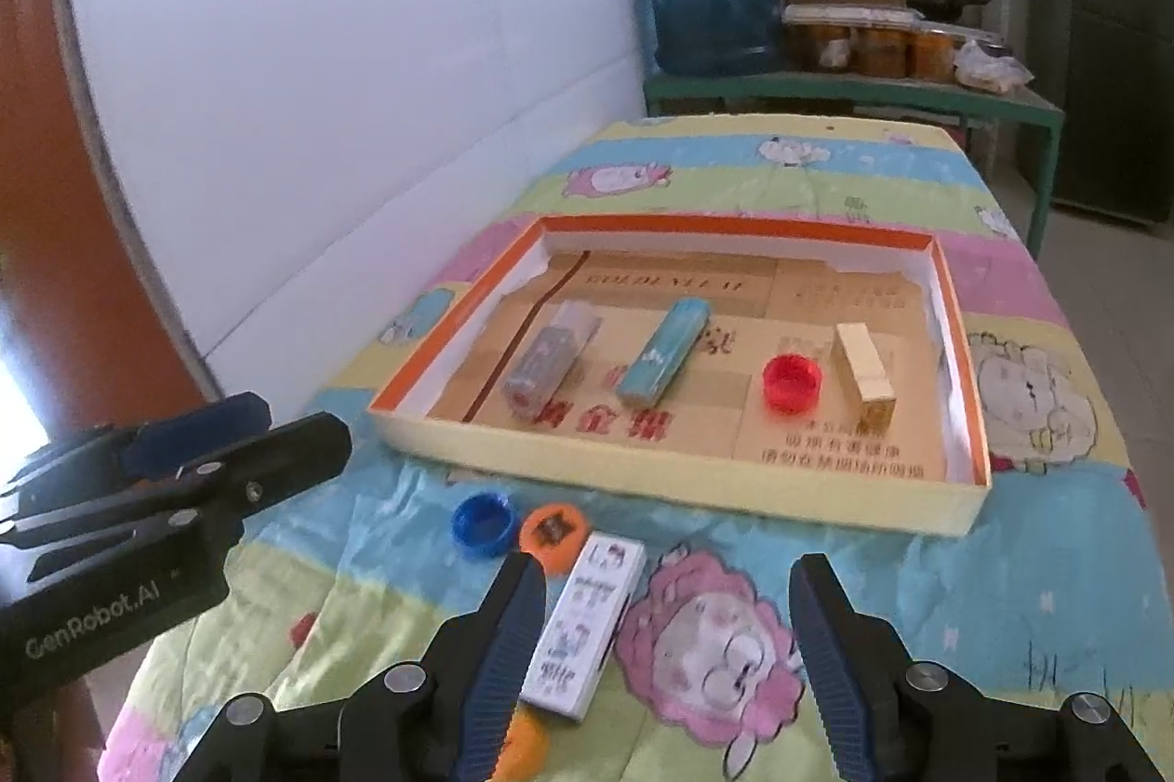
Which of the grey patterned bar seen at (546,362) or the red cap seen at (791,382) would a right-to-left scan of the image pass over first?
the red cap

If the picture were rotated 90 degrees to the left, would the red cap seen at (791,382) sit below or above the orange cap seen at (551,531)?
above

